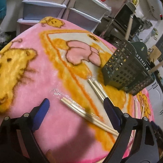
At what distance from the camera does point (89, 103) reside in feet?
0.471

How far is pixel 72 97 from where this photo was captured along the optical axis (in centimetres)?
13.5

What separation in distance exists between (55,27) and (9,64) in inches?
11.49

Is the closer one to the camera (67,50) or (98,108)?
(98,108)

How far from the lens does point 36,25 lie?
0.227 m

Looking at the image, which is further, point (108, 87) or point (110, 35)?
point (110, 35)

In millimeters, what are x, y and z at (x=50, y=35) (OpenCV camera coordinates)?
(-107, -164, 221)

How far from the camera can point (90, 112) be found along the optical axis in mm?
134

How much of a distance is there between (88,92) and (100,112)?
48 millimetres

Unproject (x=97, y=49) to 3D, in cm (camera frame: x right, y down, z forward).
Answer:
(7.5, -14.8, 32.9)

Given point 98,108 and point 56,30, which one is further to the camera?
point 56,30

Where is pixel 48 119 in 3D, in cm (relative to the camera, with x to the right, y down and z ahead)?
(-4.6, 5.5, 9.3)

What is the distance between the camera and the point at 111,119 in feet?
0.276

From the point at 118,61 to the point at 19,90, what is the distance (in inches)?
8.50

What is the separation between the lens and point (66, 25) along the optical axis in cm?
37.8

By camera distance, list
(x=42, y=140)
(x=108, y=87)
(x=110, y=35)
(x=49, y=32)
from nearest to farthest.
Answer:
(x=42, y=140), (x=108, y=87), (x=49, y=32), (x=110, y=35)

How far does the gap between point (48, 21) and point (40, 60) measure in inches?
12.99

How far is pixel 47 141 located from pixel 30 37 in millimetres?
262

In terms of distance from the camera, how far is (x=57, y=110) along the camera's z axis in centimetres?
10.8

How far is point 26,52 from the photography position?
0.135m

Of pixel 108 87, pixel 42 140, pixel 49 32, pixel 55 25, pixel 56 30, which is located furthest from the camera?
pixel 55 25

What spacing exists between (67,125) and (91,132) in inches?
1.79

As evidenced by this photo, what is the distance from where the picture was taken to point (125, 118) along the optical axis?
64 millimetres
